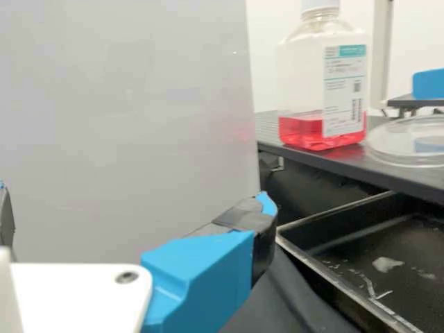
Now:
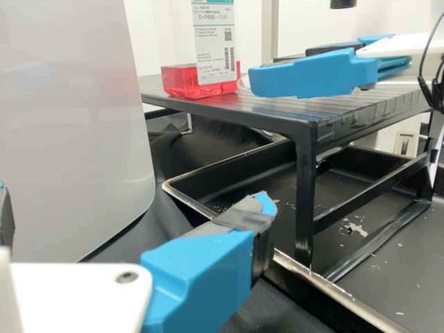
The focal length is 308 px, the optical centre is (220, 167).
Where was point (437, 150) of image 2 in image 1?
out of view
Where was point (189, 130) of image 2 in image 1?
[280, 167]
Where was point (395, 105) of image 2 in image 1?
out of view
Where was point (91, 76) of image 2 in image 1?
[220, 129]
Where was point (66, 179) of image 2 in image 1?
[191, 225]
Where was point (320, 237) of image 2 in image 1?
out of view
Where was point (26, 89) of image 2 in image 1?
[170, 144]
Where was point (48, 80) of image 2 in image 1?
[187, 136]
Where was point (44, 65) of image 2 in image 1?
[185, 122]
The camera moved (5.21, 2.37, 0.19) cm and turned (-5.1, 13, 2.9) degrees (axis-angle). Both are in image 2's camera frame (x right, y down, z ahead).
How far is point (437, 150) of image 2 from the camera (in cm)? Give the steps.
Same point in image 1: out of view, so can't triangulate
Depth ≈ 38.4 cm
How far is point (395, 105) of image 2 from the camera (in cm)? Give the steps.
Same point in image 1: out of view, so can't triangulate
Depth ≈ 26.7 cm
